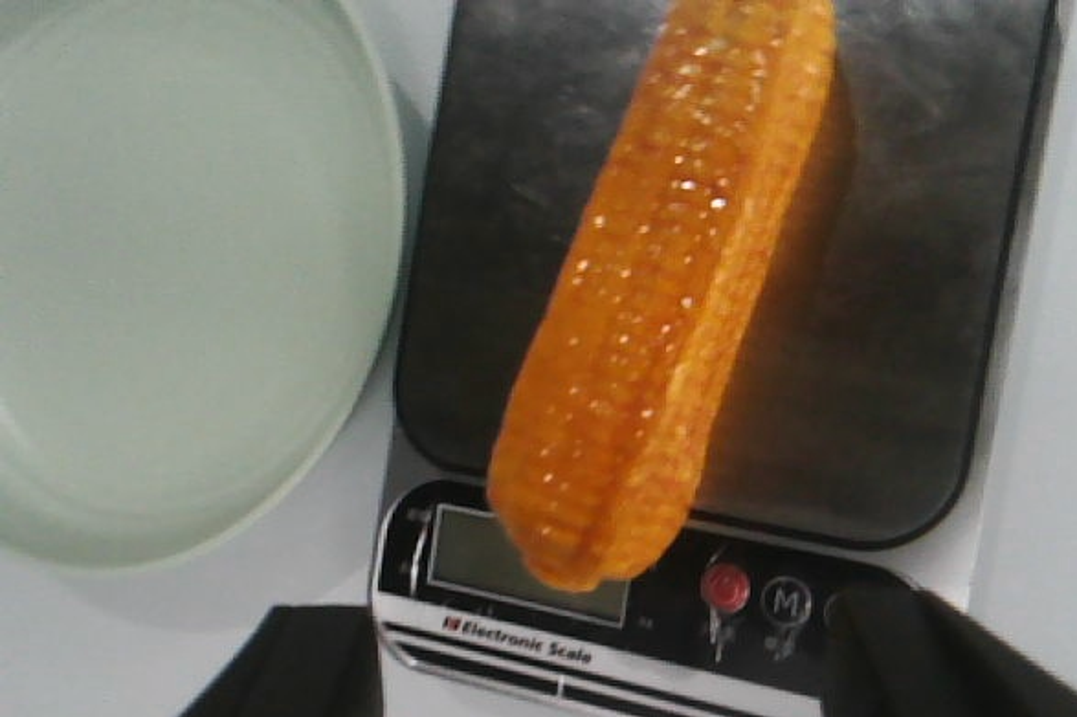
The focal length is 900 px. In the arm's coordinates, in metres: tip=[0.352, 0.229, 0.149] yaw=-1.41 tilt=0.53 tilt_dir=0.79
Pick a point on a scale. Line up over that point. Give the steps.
Scale: pixel (846, 468)
Where the gripper would land: (744, 574)
Error right in the image ≈ 0.025 m
Error up in the image ≈ 0.024 m
Image right, in the arm's axes = (cos(yaw), sin(yaw)) = (cos(-1.41), sin(-1.41)) = (0.160, -0.987)
Image up, in the arm's axes = (-sin(yaw), cos(yaw)) = (0.987, 0.160)
Move = error right × image right + error up × image up = 0.025 × (0.160, -0.987) + 0.024 × (0.987, 0.160) = (0.028, -0.021) m
Goal = tip + move = (0.352, 0.229) + (0.028, -0.021) = (0.380, 0.208) m
Length of the move = √(0.028² + (-0.021)²) = 0.035 m
Lined up before the move (within 0.02 m)? 0.035 ≥ 0.02, so no
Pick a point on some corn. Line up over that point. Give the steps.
Corn: pixel (597, 463)
Where the gripper would land: (744, 574)
Error right in the image ≈ -0.018 m
Error up in the image ≈ 0.027 m
Image right, in the arm's axes = (cos(yaw), sin(yaw)) = (cos(-1.41), sin(-1.41)) = (0.160, -0.987)
Image up, in the arm's axes = (-sin(yaw), cos(yaw)) = (0.987, 0.160)
Move = error right × image right + error up × image up = -0.018 × (0.160, -0.987) + 0.027 × (0.987, 0.160) = (0.024, 0.022) m
Goal = tip + move = (0.352, 0.229) + (0.024, 0.022) = (0.376, 0.251) m
Length of the move = √(0.024² + 0.022²) = 0.033 m
Lined up before the move (within 0.02 m)? 0.033 ≥ 0.02, so no
